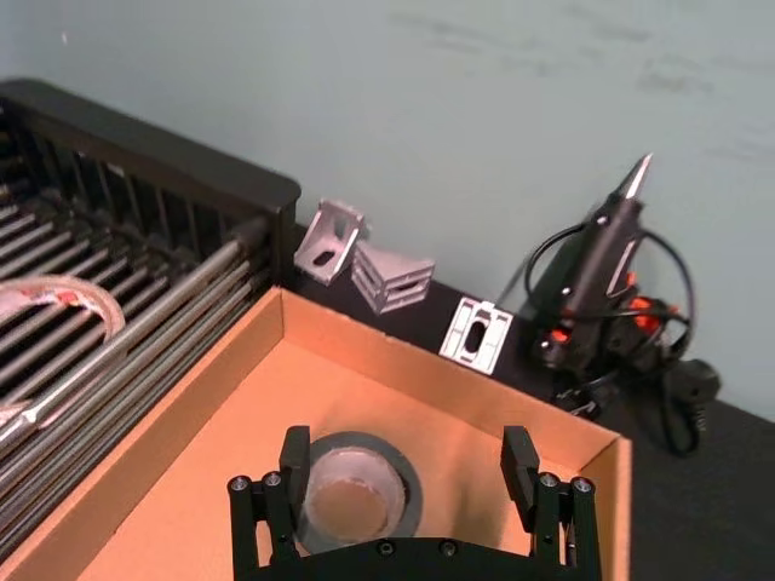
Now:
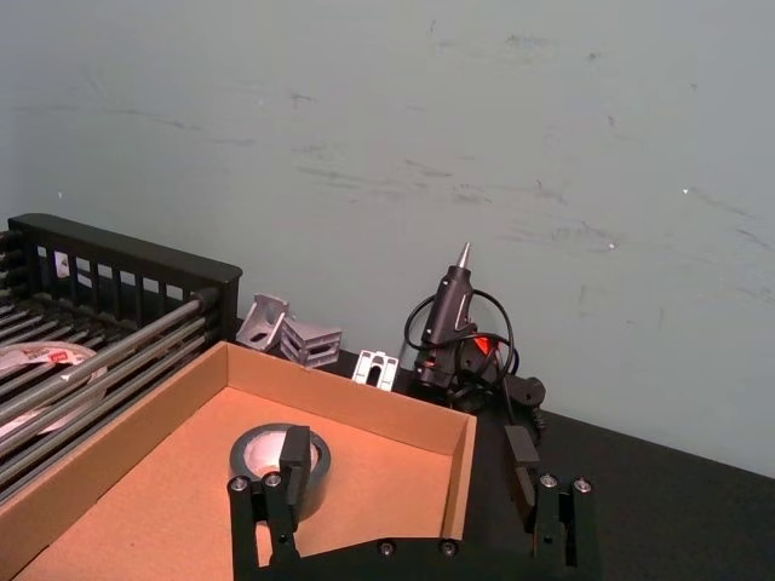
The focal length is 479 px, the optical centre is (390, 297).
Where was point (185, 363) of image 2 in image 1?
[225, 328]
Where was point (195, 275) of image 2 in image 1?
[236, 197]
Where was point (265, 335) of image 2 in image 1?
[332, 256]
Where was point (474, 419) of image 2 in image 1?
[627, 445]
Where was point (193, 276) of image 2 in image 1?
[233, 198]
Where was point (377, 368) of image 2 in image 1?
[481, 324]
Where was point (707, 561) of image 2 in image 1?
out of view
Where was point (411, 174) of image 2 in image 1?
[572, 33]
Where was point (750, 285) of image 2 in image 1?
out of view
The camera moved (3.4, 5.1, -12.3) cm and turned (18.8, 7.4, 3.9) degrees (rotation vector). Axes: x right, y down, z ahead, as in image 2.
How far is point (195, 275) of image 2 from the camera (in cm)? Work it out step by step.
Same point in image 1: (236, 197)
Lens distortion: small
With the camera's turn undone = (236, 197) rotated by (-18.8, -7.4, -3.9) degrees = (165, 368)
Shift in y = 368 - 275 = 93 px
Pixels from centre = 368 - 297 = 71 px
Depth = (focal length * move down - pixels from centre * move ahead) / shift = (479 * 5.1 - 71 * (-12.3)) / 93 = (2442.9 - (-873.3)) / 93 = 3316.2 / 93 = 35.7 cm
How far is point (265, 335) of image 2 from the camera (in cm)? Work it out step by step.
Same point in image 1: (332, 256)
Lens distortion: small
With the camera's turn undone = (332, 256) rotated by (-18.8, -7.4, -3.9) degrees = (268, 423)
Shift in y = 423 - 335 = 88 px
Pixels from centre = 423 - 297 = 126 px
Depth = (focal length * move down - pixels from centre * move ahead) / shift = (479 * 5.1 - 126 * (-12.3)) / 88 = (2442.9 - (-1549.8)) / 88 = 3992.7 / 88 = 45.4 cm
